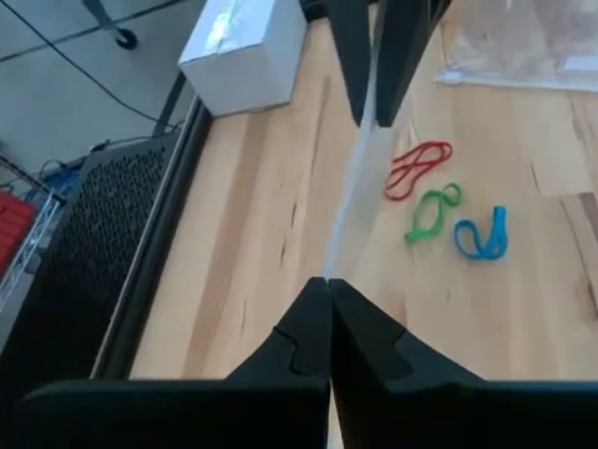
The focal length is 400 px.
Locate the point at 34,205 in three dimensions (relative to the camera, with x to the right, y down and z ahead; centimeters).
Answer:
(-74.8, -5.4, 112.3)

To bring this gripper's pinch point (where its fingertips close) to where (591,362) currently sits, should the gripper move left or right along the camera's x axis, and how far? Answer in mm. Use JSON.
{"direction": "right", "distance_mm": 161}

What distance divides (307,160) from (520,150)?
187mm

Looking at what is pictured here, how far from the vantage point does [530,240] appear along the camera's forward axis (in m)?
0.284

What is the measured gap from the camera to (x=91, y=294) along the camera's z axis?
24.35 inches

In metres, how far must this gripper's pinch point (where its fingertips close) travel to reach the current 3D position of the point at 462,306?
0.199

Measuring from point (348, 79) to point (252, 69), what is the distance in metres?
0.336

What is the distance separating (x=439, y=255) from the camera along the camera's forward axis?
30.2 cm

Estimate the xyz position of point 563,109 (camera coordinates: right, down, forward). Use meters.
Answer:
(0.218, -0.095, 0.333)

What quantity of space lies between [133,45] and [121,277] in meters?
2.389

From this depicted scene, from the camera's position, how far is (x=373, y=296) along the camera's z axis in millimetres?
302

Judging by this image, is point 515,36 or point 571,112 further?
point 515,36

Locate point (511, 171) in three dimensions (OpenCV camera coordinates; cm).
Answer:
(16.7, -4.2, 31.9)

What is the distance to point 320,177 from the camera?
0.385 meters

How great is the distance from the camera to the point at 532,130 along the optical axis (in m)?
0.332

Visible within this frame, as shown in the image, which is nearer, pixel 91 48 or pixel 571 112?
pixel 571 112

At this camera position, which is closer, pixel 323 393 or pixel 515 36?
pixel 323 393

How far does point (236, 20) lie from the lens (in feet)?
1.447

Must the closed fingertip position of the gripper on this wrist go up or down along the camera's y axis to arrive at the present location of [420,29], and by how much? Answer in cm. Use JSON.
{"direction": "up", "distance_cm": 7.8}

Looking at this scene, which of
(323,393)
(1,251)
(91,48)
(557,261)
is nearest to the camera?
(323,393)

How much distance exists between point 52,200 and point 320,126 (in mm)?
1010

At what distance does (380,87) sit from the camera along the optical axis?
12.0 centimetres

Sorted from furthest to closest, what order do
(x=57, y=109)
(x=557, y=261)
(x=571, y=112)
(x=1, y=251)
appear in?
(x=57, y=109)
(x=1, y=251)
(x=571, y=112)
(x=557, y=261)

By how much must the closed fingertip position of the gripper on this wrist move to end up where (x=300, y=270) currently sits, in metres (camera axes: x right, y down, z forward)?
(-0.008, 0.018, 0.227)

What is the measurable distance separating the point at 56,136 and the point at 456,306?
2.508m

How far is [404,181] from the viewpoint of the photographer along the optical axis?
349 mm

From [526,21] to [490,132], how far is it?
14.9 centimetres
